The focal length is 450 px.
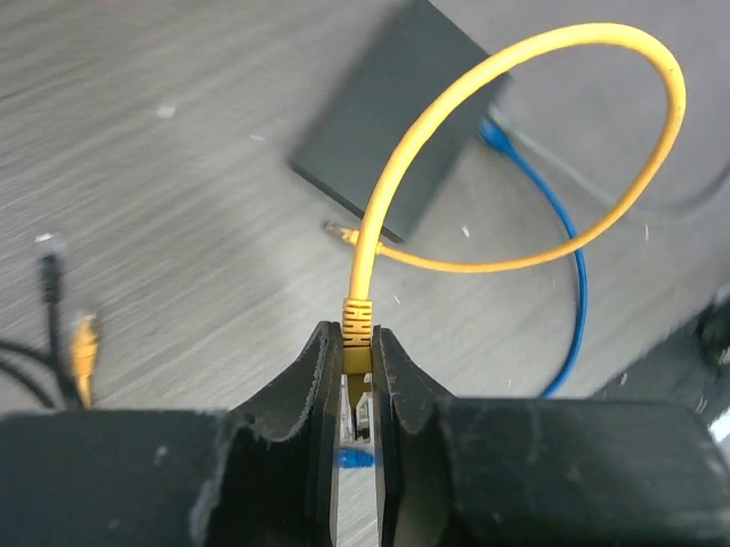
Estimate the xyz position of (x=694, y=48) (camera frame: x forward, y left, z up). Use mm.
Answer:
(421, -312, 216)

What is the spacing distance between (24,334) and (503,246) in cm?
35.6

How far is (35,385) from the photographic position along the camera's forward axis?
0.29 m

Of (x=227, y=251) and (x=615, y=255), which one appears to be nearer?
(x=227, y=251)

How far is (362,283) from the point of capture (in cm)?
13.4

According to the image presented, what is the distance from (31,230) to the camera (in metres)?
0.29

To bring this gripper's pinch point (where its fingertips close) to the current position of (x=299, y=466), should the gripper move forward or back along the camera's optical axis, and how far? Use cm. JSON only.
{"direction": "back", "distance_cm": 10.0}

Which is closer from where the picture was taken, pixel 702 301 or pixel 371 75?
pixel 371 75

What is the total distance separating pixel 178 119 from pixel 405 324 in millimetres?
224

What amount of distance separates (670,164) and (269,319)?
0.39 meters

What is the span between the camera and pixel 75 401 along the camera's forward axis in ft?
0.96

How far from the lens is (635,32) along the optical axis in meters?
0.14

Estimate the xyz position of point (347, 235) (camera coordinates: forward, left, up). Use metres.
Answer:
(0.342, 0.014, 0.031)

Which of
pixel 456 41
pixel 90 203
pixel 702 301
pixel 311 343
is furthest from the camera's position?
pixel 702 301

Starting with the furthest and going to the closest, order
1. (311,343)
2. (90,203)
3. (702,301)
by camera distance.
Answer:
(702,301) > (90,203) > (311,343)

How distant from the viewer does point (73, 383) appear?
293mm

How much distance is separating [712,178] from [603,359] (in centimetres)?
21.2

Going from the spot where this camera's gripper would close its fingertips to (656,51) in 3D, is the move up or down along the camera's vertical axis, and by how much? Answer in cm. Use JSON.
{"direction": "up", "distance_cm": 9.2}

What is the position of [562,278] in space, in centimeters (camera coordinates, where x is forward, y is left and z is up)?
(39.3, -17.3, -0.2)

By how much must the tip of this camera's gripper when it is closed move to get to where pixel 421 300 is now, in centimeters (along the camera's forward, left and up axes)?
(21.0, -4.8, -0.1)

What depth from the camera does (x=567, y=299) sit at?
15.53 inches

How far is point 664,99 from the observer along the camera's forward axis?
1.360 ft

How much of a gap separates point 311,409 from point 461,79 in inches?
4.14

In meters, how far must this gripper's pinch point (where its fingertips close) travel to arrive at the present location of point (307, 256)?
0.19

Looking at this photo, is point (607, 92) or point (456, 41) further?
point (607, 92)

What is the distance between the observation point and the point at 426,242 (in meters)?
0.36

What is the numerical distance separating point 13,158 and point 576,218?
1.405ft
